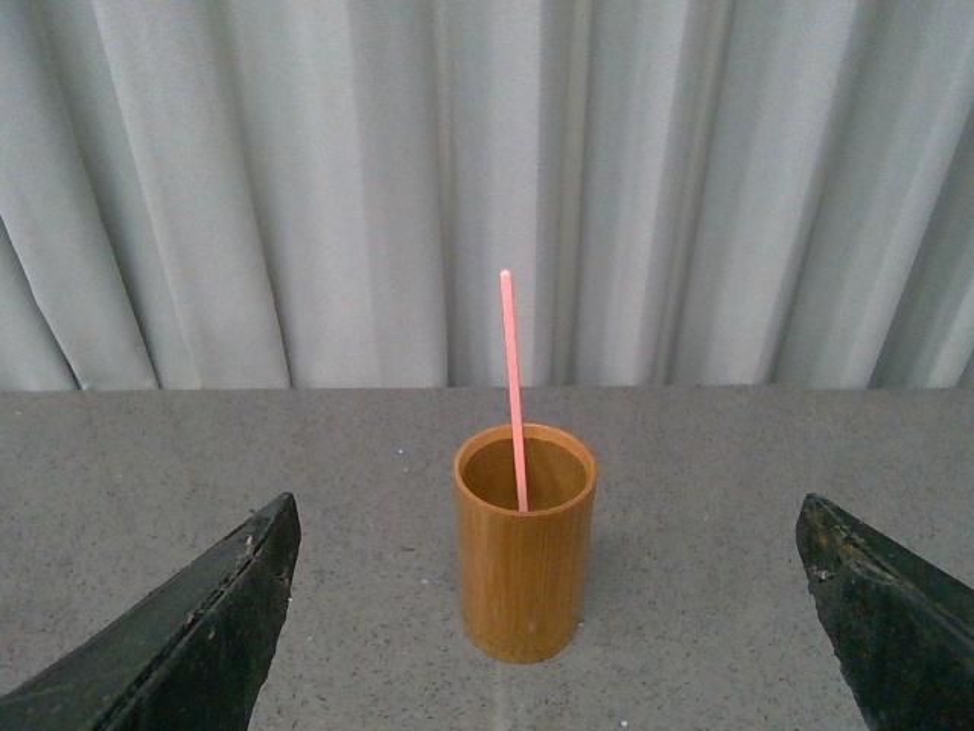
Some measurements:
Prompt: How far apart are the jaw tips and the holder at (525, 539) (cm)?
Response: around 23.8cm

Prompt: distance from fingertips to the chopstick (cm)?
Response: around 27.7cm

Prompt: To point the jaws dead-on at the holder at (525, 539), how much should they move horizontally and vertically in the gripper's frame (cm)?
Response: right 1.2cm and down 17.3cm

